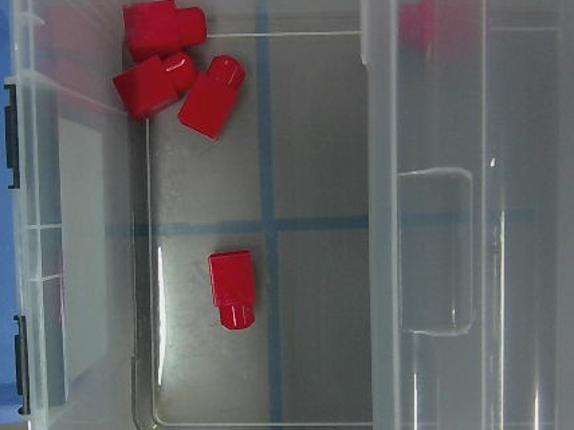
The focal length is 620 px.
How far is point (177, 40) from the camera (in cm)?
44.2
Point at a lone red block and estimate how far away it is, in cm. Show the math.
Position in the image: (234, 287)
Edges: (229, 252), (238, 329)
Apparent size = √((238 - 229)² + (329 - 252)²) = 78 px
Physical size ≈ 5.8 cm
Distance from the camera = focal length · physical size / apparent size = 620 · 5.8 / 78 = 46.1 cm
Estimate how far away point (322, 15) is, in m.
0.463
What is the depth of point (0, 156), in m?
0.486
